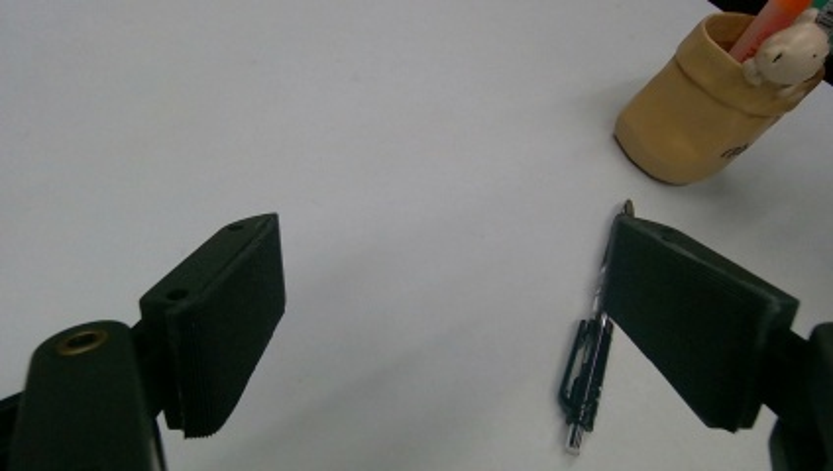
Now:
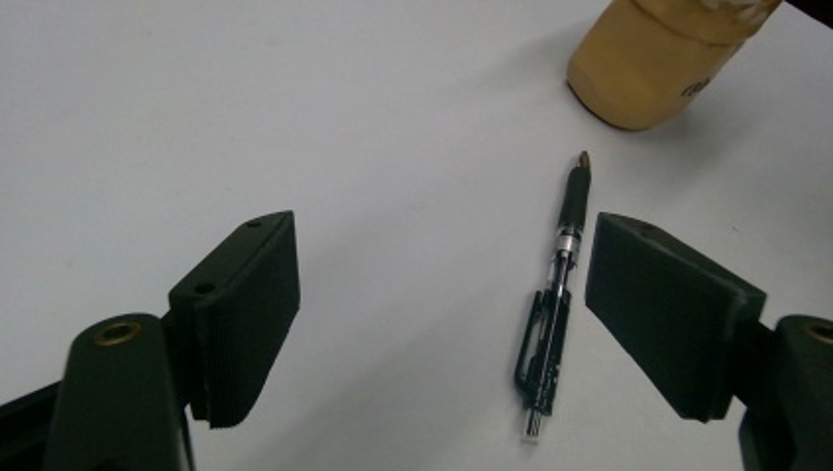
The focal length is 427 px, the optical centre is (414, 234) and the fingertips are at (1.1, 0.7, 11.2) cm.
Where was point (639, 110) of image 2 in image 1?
[681, 167]
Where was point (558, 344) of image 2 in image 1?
[601, 368]
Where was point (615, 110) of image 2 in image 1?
[659, 165]
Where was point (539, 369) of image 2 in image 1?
[582, 389]
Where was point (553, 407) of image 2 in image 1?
[594, 423]
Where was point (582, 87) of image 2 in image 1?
[628, 141]
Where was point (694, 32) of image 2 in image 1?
[737, 103]
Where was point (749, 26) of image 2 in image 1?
[787, 103]
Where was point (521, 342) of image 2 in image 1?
[566, 364]
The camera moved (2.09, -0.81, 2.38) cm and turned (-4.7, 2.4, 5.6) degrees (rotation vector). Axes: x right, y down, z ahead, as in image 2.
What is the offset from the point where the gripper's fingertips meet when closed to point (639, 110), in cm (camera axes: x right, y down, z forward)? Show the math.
Match in image 1: (681, 167)
Lens distortion: small, but there's too little parallax to triangulate reliably
Depth ≈ 23.2 cm
Right of the camera = (x - centre x) × depth / focal length = (639 - 414) × 23.2 / 427 = 12.2 cm
Down from the camera = (y - centre y) × depth / focal length = (110 - 234) × 23.2 / 427 = -6.7 cm
Offset = (right, down, depth) - fingertips = (12.2, -6.7, 23.2) - (1.1, 0.7, 11.2) = (11.1, -7.4, 12.0) cm
Would the fingertips close on that exact spot? no
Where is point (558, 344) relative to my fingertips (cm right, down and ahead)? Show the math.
Match in image 1: (601, 368)
Lens distortion: small
With the camera's turn undone = (601, 368) rotated by (4.7, -2.4, -5.6) degrees = (587, 311)
Parallax in y = 311 - 344 = -33 px
Pixels from centre = 311 - 234 = 77 px
Depth = (focal length × move down - pixels from centre × move ahead) / parallax = (427 × (-0.81) - 77 × 2.38) / (-33) = (-345.87 - 183.26) / (-33) = -529.13 / (-33) = 16.0 cm
Right of the camera = (x - centre x) × depth / focal length = (558 - 414) × 16.0 / 427 = 5.4 cm
Down from the camera = (y - centre y) × depth / focal length = (344 - 234) × 16.0 / 427 = 4.1 cm
Offset = (right, down, depth) - fingertips = (5.4, 4.1, 16.0) - (1.1, 0.7, 11.2) = (4.3, 3.4, 4.8) cm
Would the fingertips close on that exact spot? no
